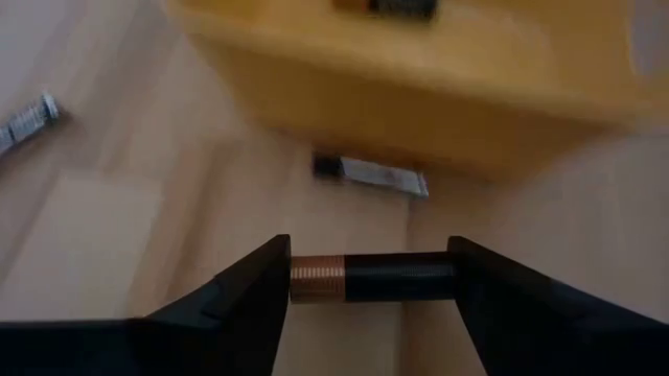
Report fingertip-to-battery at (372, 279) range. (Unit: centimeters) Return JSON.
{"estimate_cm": 1.7}
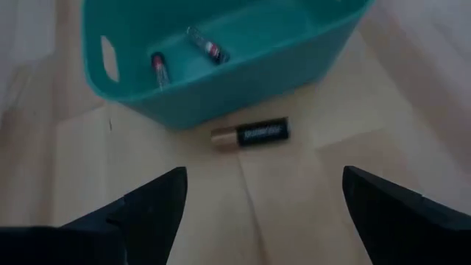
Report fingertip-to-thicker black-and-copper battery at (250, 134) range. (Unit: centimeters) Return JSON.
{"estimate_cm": 4.5}
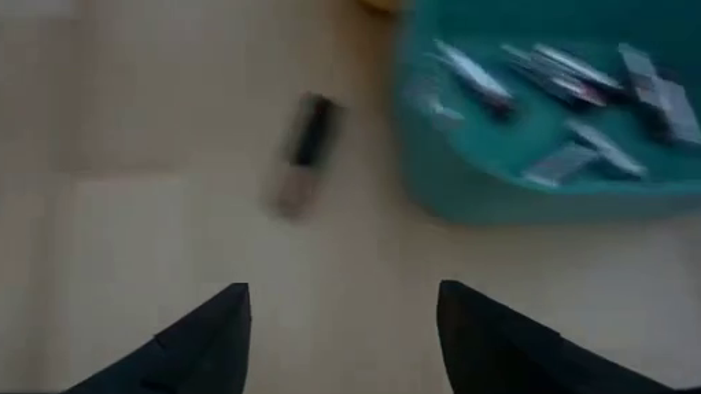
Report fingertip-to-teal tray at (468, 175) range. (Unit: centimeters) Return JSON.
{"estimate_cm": 5.7}
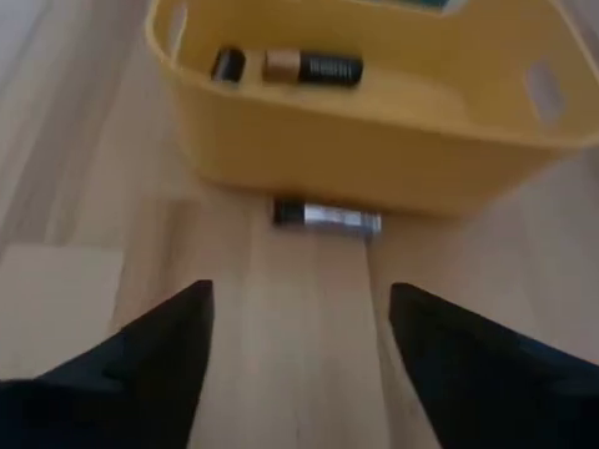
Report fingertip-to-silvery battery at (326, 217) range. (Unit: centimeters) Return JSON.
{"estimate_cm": 6.2}
